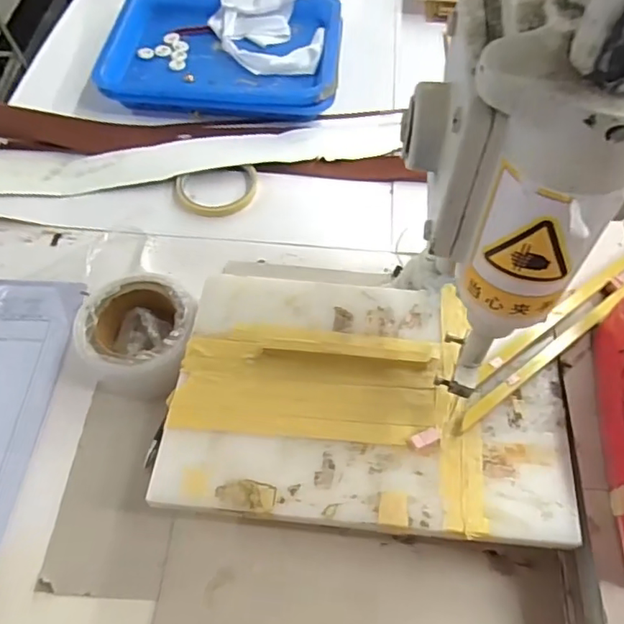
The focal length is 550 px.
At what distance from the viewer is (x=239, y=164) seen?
0.629 meters

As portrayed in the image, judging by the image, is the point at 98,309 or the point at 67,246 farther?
the point at 67,246

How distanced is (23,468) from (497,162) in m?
0.429

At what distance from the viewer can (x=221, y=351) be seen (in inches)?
17.43

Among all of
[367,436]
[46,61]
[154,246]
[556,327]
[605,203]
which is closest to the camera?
[605,203]

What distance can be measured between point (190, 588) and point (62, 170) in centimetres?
46.2

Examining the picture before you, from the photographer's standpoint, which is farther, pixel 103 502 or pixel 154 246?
pixel 154 246

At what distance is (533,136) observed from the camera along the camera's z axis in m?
0.205

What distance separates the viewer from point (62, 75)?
0.708 metres

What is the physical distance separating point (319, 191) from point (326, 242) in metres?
0.064

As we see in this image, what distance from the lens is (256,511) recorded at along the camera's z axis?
0.374 m

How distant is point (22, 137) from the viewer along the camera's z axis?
2.064 ft

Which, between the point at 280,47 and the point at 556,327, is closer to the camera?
the point at 556,327

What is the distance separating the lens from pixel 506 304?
0.277 meters

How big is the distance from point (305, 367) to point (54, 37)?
0.605 metres

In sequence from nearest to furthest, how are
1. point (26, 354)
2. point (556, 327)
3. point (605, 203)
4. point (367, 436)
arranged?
point (605, 203) < point (367, 436) < point (556, 327) < point (26, 354)

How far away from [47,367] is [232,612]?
26.8 centimetres

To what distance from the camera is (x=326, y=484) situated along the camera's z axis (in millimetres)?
384

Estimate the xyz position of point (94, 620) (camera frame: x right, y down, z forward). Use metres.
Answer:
(-0.155, 0.220, 0.393)

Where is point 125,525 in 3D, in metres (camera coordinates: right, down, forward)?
(-0.144, 0.166, 0.427)

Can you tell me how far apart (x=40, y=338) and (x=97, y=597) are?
238 mm

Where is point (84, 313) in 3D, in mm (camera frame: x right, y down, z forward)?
(-193, 1, 479)

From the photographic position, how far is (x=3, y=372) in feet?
1.633
